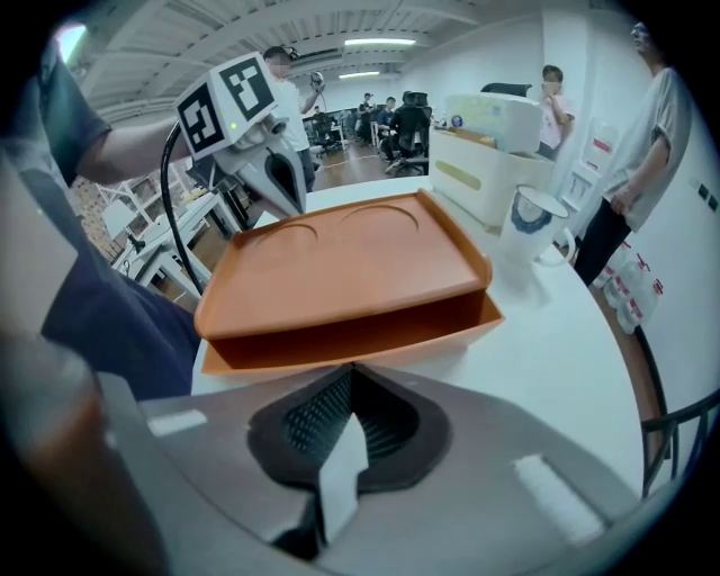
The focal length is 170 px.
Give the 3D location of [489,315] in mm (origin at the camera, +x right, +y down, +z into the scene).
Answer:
(114, 28, 124)

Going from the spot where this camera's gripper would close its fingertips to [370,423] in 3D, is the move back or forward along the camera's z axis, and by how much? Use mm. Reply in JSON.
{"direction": "back", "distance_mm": 21}

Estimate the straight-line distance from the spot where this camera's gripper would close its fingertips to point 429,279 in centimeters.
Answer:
8.4

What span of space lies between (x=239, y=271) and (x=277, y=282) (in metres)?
0.057

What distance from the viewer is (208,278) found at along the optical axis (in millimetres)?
825

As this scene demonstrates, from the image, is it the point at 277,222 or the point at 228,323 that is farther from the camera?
the point at 277,222

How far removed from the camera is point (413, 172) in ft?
7.086

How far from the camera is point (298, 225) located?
0.615 feet

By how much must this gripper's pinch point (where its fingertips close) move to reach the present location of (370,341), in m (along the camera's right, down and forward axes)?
(0.021, 0.007, 0.061)

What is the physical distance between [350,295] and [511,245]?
23.5 centimetres

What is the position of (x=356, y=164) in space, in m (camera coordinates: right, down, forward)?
(-0.022, -2.103, 2.688)

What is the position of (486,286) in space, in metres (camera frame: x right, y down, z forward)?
(0.099, 0.003, 0.112)

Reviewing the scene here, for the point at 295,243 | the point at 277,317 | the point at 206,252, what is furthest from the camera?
the point at 206,252

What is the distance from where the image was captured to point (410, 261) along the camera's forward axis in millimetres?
135

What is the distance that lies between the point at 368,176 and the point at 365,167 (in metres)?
0.446

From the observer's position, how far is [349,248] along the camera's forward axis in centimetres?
15.3

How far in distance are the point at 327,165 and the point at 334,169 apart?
343 mm

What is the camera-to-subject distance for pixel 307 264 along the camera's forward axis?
14.8 centimetres

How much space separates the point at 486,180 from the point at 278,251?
29.4 cm

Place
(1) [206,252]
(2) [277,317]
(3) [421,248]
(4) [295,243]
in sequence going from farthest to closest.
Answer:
(1) [206,252] → (4) [295,243] → (3) [421,248] → (2) [277,317]

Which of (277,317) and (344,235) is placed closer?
(277,317)

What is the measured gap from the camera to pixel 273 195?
170mm

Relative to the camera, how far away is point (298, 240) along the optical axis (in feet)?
0.561

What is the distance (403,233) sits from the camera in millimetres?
156

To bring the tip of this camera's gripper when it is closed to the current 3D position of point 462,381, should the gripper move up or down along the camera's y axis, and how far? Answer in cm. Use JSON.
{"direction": "down", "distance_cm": 3.8}

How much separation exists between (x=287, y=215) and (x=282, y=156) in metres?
0.073

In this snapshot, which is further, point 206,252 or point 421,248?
point 206,252
